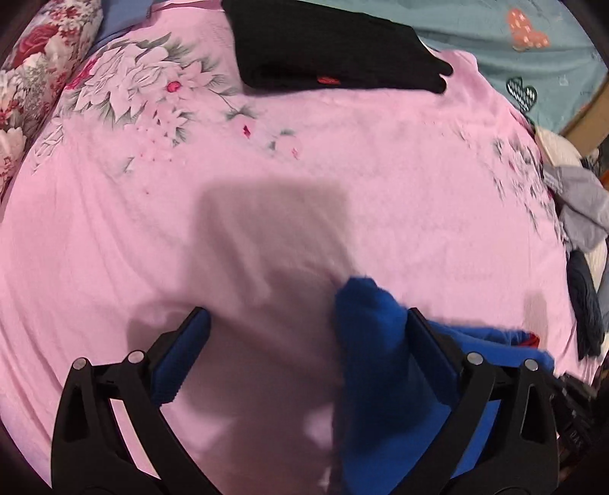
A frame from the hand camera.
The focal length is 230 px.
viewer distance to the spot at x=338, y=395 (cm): 11.0
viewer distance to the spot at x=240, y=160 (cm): 14.5
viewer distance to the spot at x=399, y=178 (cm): 17.0
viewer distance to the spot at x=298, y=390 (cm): 10.7
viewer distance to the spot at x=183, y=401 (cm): 9.1
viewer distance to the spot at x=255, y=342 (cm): 11.2
